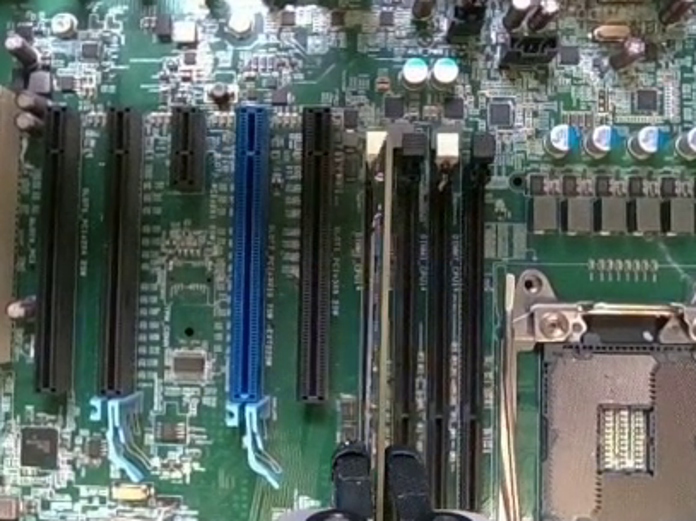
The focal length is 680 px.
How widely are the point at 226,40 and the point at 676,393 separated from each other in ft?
0.591

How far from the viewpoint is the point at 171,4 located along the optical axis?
8.60 inches

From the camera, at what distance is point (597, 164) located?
8.48 inches

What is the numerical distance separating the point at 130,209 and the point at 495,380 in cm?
12.6

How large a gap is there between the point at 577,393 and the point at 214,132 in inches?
5.52

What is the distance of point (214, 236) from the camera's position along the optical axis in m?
0.214

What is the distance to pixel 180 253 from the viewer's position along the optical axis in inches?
8.39

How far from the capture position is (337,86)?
0.712 feet

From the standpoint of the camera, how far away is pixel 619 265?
0.213 m

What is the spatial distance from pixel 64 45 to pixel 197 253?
3.25 inches

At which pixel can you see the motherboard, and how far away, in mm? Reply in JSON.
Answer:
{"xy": [183, 368], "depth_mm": 210}

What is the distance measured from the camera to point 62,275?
8.21 inches

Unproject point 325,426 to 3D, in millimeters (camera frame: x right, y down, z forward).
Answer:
(-7, 52, 210)

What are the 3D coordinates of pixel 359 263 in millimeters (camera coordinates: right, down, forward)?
(4, 1, 212)

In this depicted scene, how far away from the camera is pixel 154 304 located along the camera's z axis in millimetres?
212

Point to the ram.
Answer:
(382, 298)
